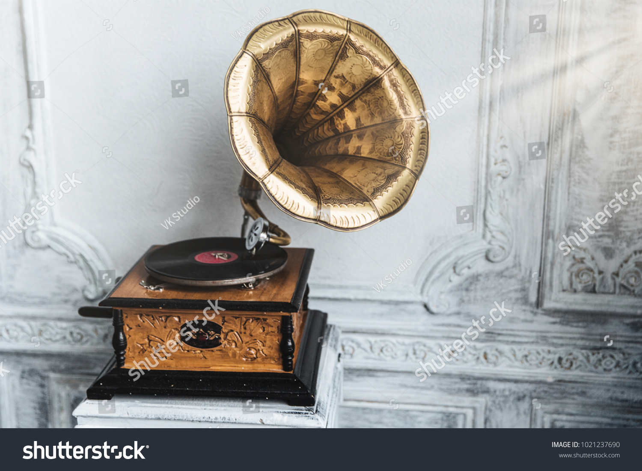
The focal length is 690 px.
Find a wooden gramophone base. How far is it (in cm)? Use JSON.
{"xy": [225, 380], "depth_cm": 116.7}
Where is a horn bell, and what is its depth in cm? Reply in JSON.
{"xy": [327, 119], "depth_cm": 130.2}
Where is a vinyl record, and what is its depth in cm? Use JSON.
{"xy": [214, 262], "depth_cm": 120.9}
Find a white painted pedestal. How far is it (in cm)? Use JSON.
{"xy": [223, 406], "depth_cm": 116.2}
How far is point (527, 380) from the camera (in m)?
1.535
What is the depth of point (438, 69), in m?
1.415
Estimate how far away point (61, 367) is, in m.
1.616
